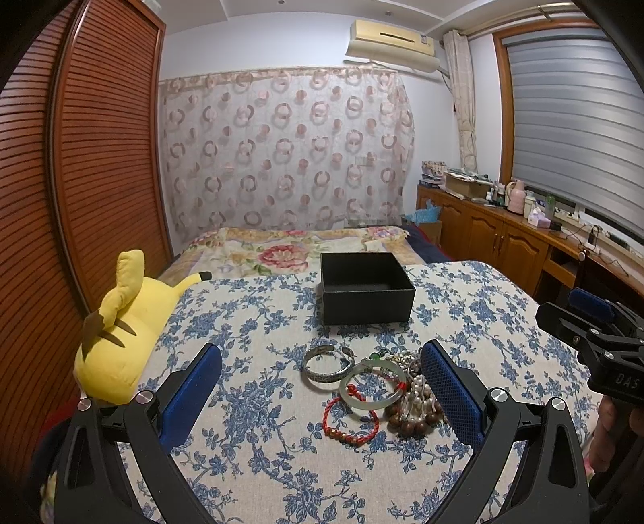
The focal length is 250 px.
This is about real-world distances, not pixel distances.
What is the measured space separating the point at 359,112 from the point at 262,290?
206.5 centimetres

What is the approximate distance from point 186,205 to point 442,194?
7.430 ft

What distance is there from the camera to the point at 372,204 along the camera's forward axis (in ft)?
7.325

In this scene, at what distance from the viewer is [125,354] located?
385 millimetres

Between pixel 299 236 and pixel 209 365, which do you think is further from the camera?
pixel 299 236

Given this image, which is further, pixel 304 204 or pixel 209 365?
pixel 304 204

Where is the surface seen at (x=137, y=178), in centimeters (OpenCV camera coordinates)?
(-84.5, -43.9, 83.6)

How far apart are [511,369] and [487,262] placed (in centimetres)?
149.5

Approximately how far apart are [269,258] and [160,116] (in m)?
1.815

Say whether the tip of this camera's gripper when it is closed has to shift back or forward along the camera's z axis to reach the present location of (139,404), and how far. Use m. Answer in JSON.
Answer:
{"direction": "back", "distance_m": 0.076}

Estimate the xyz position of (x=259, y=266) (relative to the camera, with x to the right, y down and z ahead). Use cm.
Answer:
(-29.4, -3.8, 112.9)

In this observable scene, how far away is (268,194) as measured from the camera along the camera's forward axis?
2.066 m

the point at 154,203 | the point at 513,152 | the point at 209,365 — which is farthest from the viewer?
the point at 513,152

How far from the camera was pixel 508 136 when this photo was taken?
1.359 meters

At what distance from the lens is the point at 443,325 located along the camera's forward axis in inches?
13.25

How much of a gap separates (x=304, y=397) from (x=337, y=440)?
0.062m

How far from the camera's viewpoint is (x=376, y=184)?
215.0 cm

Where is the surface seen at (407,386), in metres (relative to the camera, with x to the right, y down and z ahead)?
(0.088, 0.116, 0.227)

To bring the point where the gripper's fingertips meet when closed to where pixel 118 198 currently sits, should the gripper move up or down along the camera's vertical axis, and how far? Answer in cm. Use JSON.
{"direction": "up", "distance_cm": 33.8}

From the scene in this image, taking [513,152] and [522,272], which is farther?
[513,152]

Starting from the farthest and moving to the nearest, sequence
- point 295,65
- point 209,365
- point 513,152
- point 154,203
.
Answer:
point 295,65 > point 513,152 > point 154,203 > point 209,365

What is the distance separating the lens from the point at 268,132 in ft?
5.973

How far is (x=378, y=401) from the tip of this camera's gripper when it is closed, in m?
0.131

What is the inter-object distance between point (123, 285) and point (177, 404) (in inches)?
22.70

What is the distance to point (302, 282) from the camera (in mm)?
454

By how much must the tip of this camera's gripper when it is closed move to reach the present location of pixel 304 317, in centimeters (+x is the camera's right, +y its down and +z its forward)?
(-2.7, 2.8, 23.5)

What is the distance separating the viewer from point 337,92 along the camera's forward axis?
5.679ft
